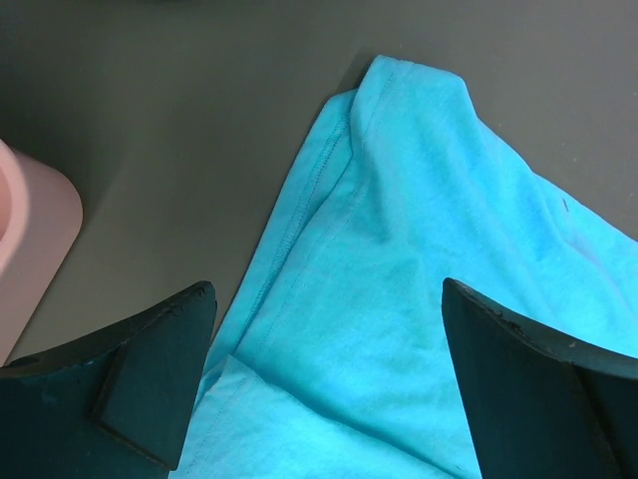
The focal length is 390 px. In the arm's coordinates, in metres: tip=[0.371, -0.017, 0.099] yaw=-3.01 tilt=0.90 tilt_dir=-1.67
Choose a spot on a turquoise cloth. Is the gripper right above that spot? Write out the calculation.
Turquoise cloth: at (329, 381)
Going straight down, the gripper lands at: (290, 273)
Error right in the picture: about 0.025 m
Error up in the picture: about -0.066 m
Picture right, in the arm's axes = (cos(yaw), sin(yaw)) = (cos(-3.01), sin(-3.01)) = (-0.991, -0.131)
Picture up, in the arm's axes = (-sin(yaw), cos(yaw)) = (0.131, -0.991)
Move = error right * picture right + error up * picture up = 0.025 * (-0.991, -0.131) + (-0.066) * (0.131, -0.991) = (-0.033, 0.062) m
New position = tip + move = (0.371, -0.017) + (-0.033, 0.062) = (0.338, 0.045) m
Length of the move = sqrt((-0.033)^2 + 0.062^2) = 0.070 m
Lined up (within 0.02 m)? 0.070 >= 0.02, so no
